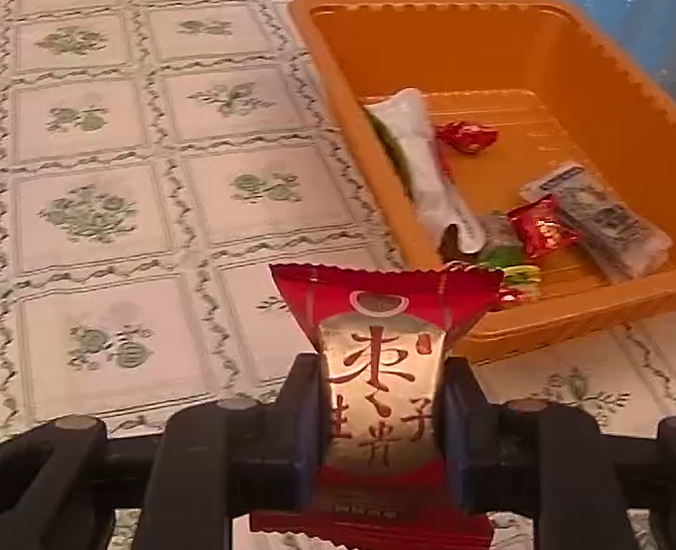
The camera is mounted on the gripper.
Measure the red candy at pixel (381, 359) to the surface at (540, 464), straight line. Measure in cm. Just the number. 5.5
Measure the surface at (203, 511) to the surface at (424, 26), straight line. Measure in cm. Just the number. 43.9
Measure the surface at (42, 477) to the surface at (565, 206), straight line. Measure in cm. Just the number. 36.2
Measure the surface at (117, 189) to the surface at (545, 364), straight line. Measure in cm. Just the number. 24.4
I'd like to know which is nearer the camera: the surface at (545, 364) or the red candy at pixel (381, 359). red candy at pixel (381, 359)
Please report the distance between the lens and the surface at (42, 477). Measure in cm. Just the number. 8.2
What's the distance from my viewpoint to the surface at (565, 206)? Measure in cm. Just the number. 40.0
